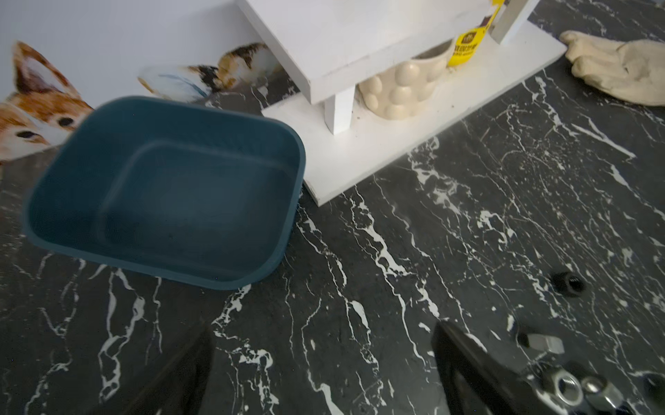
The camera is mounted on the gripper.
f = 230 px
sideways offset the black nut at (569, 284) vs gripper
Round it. 25 cm to the right
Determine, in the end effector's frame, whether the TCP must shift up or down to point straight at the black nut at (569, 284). down
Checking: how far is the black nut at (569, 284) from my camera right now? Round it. around 24 cm
